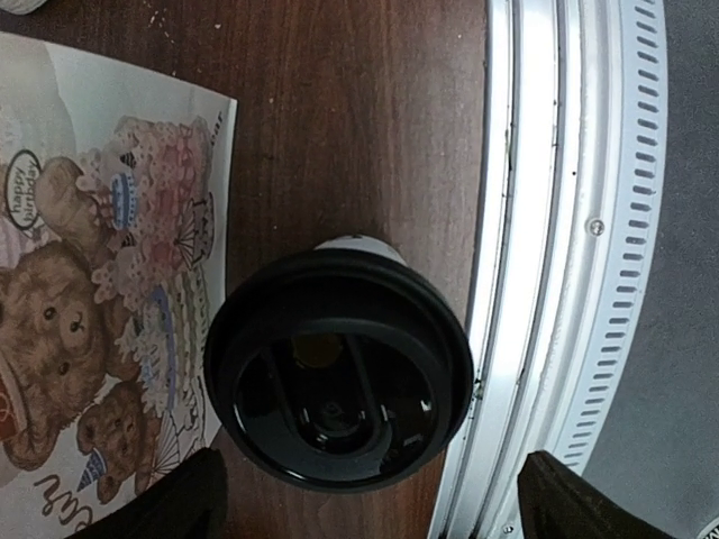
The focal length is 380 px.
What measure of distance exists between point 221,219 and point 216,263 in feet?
0.084

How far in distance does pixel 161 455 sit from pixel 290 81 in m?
0.204

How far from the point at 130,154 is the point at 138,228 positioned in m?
0.028

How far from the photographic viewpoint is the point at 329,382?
0.330 ft

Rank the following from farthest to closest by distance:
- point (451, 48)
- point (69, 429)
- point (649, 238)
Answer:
point (649, 238), point (451, 48), point (69, 429)

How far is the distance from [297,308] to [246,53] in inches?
6.66

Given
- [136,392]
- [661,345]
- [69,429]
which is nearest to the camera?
[69,429]

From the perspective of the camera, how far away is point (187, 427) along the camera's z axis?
0.579 ft

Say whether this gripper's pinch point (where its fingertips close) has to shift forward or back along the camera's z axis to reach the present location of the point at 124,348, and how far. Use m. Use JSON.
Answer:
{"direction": "forward", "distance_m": 0.024}

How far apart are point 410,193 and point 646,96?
17.0 centimetres

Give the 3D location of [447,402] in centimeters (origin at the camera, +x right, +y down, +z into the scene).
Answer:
(2.1, 3.4, 9.9)

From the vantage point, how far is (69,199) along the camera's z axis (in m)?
0.082

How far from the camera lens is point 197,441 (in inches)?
7.54

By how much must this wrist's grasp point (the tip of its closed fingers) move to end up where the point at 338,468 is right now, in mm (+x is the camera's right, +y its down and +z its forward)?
(-11, 6, 15)

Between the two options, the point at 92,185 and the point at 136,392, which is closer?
the point at 92,185

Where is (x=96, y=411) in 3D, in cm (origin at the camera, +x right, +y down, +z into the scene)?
(-9.3, 4.4, 10.0)

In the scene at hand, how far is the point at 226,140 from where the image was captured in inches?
7.58

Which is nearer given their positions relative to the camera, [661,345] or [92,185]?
[92,185]

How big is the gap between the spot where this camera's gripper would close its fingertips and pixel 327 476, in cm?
2.4

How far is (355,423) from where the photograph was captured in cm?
10.4

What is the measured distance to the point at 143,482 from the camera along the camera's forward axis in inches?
5.06

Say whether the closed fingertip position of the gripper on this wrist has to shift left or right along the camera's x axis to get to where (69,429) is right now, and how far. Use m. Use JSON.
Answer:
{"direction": "left", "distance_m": 0.094}

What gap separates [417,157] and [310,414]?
14.8 cm

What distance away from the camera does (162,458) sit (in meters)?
0.148

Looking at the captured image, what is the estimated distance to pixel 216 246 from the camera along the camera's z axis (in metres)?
0.202

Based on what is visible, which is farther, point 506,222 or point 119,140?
point 506,222

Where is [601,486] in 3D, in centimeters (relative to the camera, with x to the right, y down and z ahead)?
(21.6, 19.2, 27.1)
